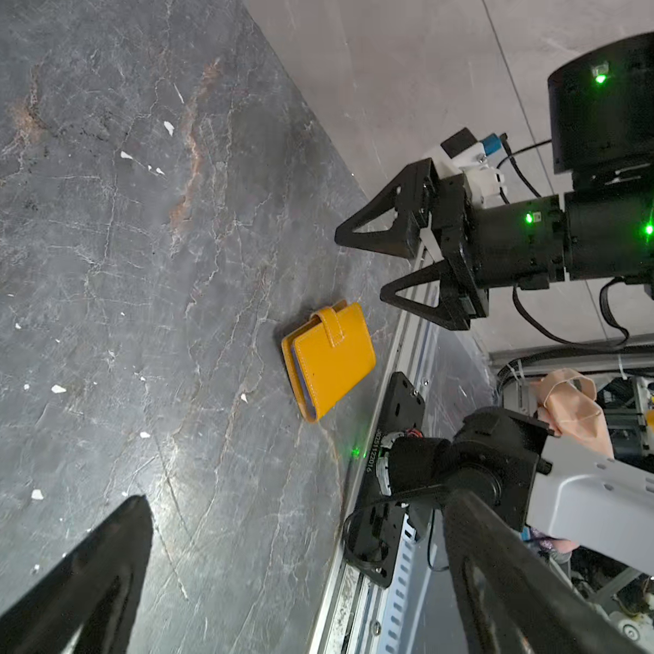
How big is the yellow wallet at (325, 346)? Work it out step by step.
Physical size ≈ 7.9 cm
Endpoints: (315, 312), (342, 397)
Size in the image = sqrt((342 - 315)^2 + (397 - 312)^2) = 89 px
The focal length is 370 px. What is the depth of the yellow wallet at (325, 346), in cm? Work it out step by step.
Distance = focal length * physical size / size in the image = 370 * 7.9 / 89 = 32.8 cm
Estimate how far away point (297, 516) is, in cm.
30.7
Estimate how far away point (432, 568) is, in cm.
42.2
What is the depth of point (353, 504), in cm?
35.7
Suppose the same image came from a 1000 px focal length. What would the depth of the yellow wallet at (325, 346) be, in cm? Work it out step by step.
Distance = focal length * physical size / size in the image = 1000 * 7.9 / 89 = 88.8 cm
